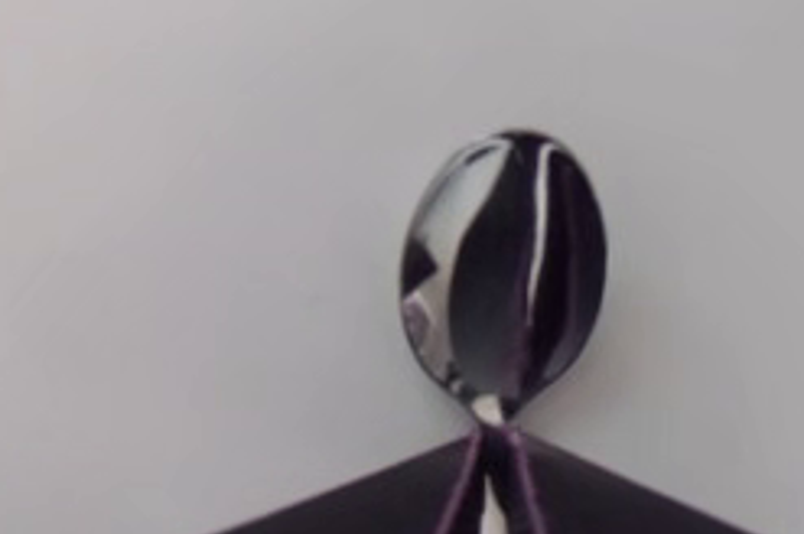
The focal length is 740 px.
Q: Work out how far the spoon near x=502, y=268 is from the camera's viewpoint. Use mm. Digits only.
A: 99
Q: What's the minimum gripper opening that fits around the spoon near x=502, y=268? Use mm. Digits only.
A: 28
